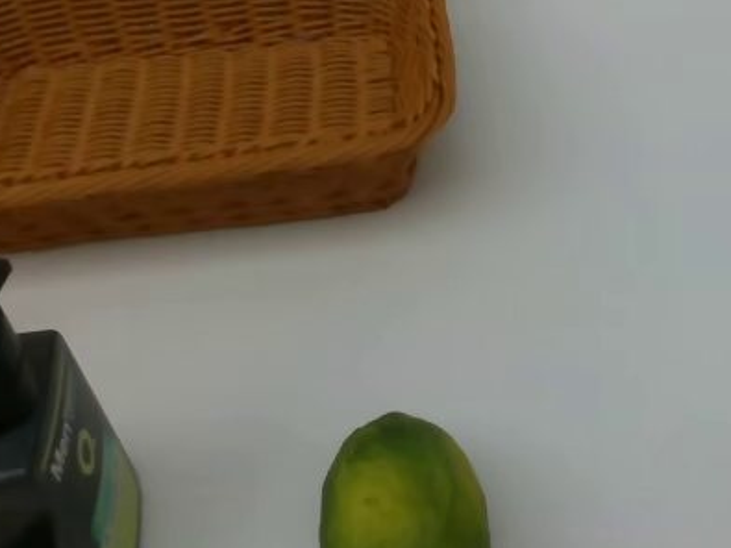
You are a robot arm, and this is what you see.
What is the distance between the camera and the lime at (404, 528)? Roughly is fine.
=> around 0.36 m
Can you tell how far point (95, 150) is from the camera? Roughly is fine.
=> around 0.59 m
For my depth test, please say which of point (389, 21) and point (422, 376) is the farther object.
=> point (389, 21)
